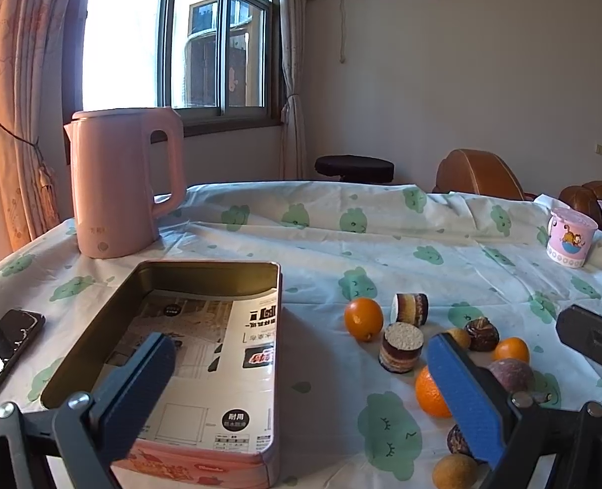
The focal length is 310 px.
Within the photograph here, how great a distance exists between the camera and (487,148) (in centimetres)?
211.3

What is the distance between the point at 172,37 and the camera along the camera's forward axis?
1.183 m

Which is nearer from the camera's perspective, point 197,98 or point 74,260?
point 74,260

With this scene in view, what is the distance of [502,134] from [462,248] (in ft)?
7.588

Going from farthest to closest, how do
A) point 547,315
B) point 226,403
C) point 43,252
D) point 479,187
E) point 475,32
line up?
point 475,32 > point 479,187 > point 43,252 > point 547,315 > point 226,403

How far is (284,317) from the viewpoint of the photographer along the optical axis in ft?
0.939

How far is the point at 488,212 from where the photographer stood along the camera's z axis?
48.0 centimetres

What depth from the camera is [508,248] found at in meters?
0.435

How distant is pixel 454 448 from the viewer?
140 mm

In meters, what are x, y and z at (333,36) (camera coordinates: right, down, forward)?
(0.284, -1.808, 2.188)

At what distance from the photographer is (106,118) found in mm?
321

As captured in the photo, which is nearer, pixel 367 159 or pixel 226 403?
pixel 226 403

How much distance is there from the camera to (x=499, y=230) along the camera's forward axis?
1.516ft

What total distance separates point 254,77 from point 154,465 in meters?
2.446

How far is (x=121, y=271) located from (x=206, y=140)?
4.644ft

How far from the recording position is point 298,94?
2246 millimetres

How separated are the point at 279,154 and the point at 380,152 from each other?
2.816ft

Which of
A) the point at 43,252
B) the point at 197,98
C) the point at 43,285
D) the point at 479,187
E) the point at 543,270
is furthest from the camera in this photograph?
the point at 197,98

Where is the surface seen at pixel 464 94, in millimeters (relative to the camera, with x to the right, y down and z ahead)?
(1335, -1228, 2019)

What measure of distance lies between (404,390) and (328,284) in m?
0.161

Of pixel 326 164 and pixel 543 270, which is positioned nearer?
pixel 543 270

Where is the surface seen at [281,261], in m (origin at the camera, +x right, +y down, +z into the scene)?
(-0.024, 0.022, 0.386)

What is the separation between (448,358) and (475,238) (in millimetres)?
455
